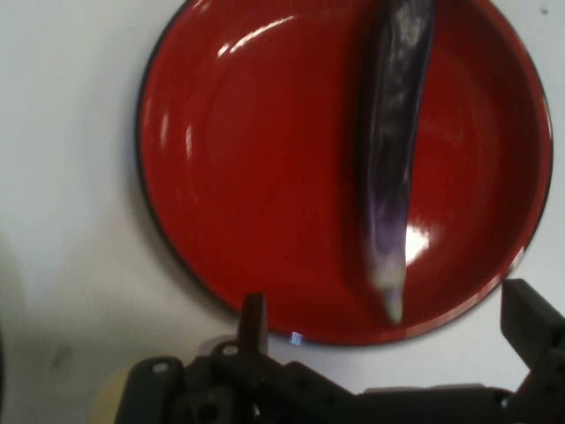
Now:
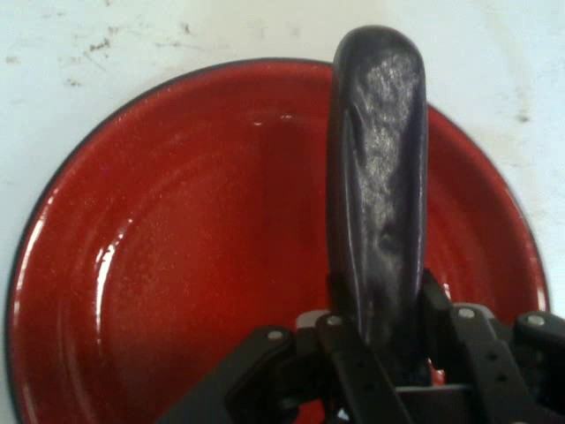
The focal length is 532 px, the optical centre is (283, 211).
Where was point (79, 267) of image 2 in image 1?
[184, 91]
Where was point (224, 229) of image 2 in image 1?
[295, 77]
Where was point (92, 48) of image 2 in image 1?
out of view
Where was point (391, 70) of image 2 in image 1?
out of view
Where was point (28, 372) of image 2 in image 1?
[150, 158]
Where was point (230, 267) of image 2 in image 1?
[298, 107]
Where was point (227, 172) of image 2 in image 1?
[300, 31]
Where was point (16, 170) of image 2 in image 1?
[132, 16]
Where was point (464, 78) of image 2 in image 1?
out of view
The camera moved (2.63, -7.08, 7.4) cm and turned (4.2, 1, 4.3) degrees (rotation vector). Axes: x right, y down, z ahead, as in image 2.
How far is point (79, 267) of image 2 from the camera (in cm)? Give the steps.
Same point in image 1: (184, 91)
Lens distortion: small
Corrected for the turn = (184, 91) rotated by (-4.2, -1, -4.3) degrees = (169, 139)
Disparity in y = 139 − 267 = -128 px
Pixels from centre = 139 − 211 = -72 px
Depth = (focal length × move down − pixels from centre × move ahead) ÷ disparity = (532 × (-7.08) − (-72) × 7.4) ÷ (-128) = (-3766.56 − (-532.8)) ÷ (-128) = -3233.76 ÷ (-128) = 25.3 cm
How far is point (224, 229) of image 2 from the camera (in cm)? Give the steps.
Same point in image 1: (295, 77)
Lens distortion: small
Corrected for the turn = (295, 77) rotated by (-4.2, -1, -4.3) degrees = (277, 118)
Disparity in y = 118 − 229 = -111 px
Pixels from centre = 118 − 211 = -93 px
Depth = (focal length × move down − pixels from centre × move ahead) ÷ disparity = (532 × (-7.08) − (-93) × 7.4) ÷ (-111) = (-3766.56 − (-688.2)) ÷ (-111) = -3078.36 ÷ (-111) = 27.7 cm
